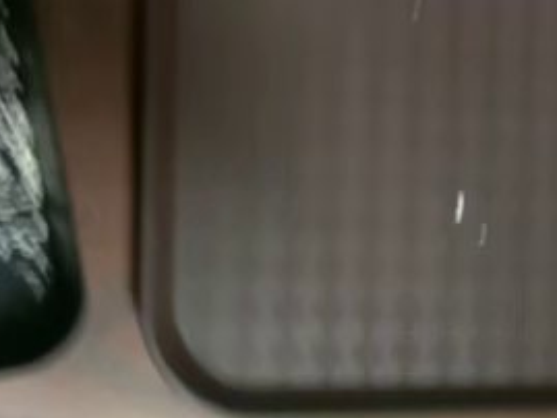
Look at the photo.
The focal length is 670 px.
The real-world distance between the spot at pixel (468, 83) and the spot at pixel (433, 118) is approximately 23 mm.
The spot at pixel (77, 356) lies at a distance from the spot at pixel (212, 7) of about 149 mm.
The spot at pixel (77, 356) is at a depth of 251 mm.
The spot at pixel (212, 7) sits 275 mm from the camera.
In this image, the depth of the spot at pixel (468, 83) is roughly 309 mm.
